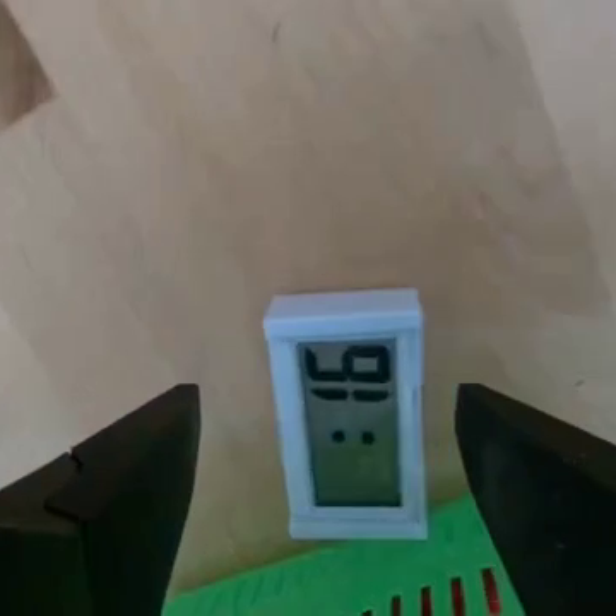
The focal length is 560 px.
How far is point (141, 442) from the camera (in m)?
0.078
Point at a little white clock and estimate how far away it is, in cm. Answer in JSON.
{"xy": [344, 336], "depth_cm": 12.7}
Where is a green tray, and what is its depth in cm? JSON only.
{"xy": [344, 580], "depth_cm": 13.9}
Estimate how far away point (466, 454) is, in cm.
10.2
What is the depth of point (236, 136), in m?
0.127
